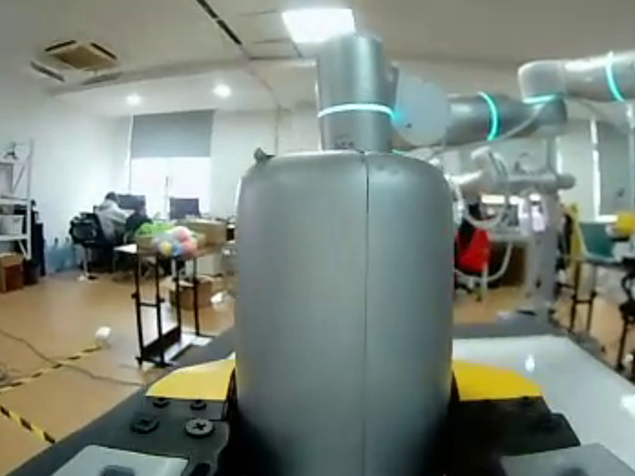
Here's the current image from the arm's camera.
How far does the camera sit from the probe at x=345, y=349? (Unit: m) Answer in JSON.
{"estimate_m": 0.073}
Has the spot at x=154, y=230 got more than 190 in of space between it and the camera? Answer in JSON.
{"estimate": false}
